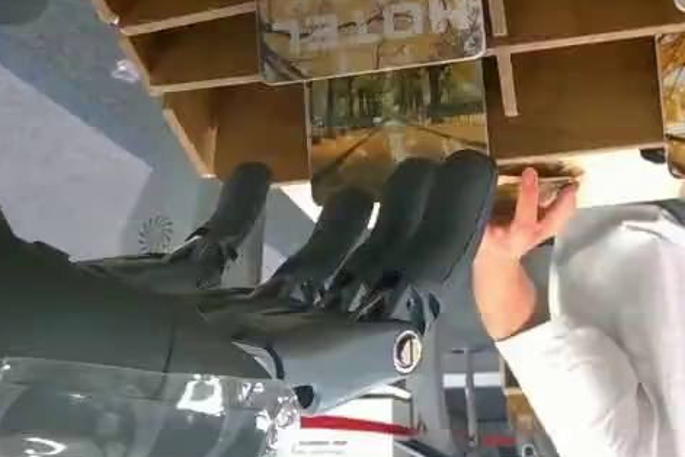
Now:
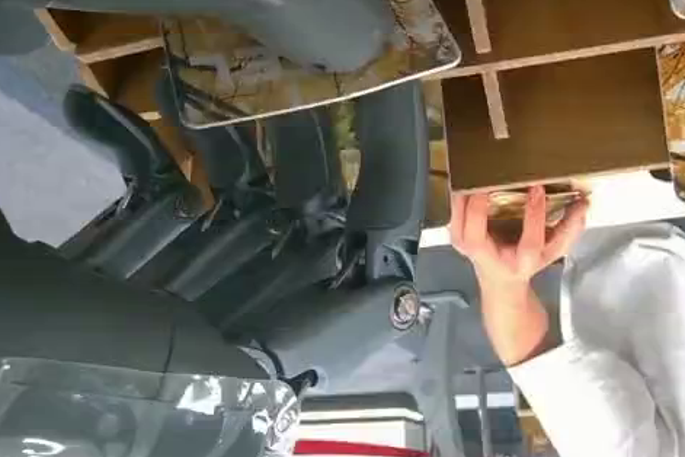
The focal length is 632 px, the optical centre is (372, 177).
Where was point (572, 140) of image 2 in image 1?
[576, 119]
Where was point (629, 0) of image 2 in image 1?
out of view
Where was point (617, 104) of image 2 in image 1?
[618, 88]
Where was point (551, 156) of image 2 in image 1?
[556, 133]
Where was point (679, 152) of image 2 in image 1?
[674, 133]
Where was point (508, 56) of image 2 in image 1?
[521, 40]
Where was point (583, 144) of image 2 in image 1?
[586, 123]
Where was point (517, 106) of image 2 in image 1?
[526, 88]
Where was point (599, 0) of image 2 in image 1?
out of view
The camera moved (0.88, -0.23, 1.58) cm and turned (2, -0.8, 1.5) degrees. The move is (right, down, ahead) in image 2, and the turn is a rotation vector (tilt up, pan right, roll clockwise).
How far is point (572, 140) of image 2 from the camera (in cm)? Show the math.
Match in image 1: (576, 119)
Lens distortion: small
Without the rotation = (576, 119) rotated by (-2, 0.8, -1.5) degrees = (584, 136)
Parallax in x = 584 - 572 = 12 px
Pixels from centre = 584 - 372 = 212 px
Depth = (focal length · move right - pixels from centre · move ahead) / parallax = (632 · 0.88 - 212 · 1.58) / 12 = (556.16 - 334.96) / 12 = 221.2 / 12 = 18.4 cm
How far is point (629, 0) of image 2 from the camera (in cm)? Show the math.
Match in image 1: out of view, so can't triangulate
Depth ≈ 15.8 cm
